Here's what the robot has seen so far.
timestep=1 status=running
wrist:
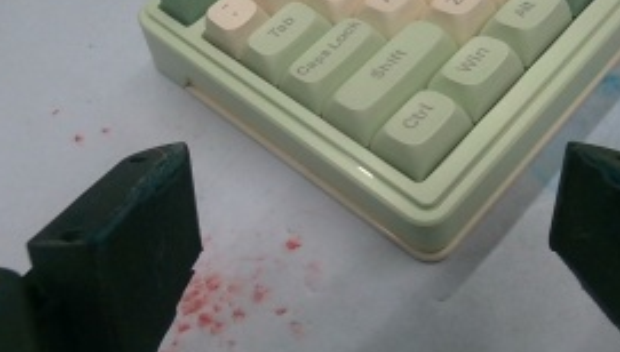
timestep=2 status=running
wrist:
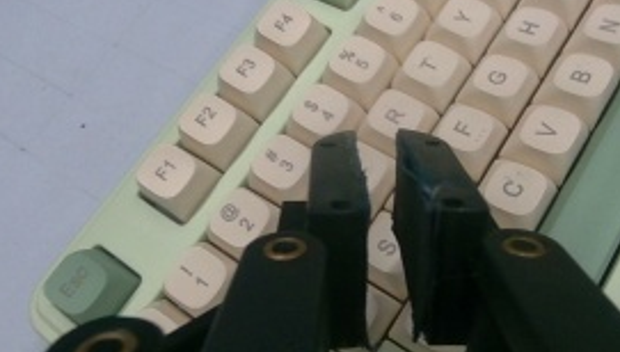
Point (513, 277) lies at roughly 0.068 m from the camera.
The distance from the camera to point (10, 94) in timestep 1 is 0.239 m.
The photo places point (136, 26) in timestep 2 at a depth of 0.236 m.
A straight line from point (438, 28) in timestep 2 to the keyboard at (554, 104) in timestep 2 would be 0.040 m long.
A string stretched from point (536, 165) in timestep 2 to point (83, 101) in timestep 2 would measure 0.186 m.
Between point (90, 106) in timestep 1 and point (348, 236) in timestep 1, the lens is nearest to point (348, 236) in timestep 1.
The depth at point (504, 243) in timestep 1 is 0.132 m.
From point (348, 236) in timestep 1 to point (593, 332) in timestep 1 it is 0.070 m.
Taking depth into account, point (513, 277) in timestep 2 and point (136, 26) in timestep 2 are 0.215 m apart.
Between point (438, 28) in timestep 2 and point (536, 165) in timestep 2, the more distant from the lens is point (438, 28) in timestep 2.
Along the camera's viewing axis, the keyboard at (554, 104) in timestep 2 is 0.129 m out.
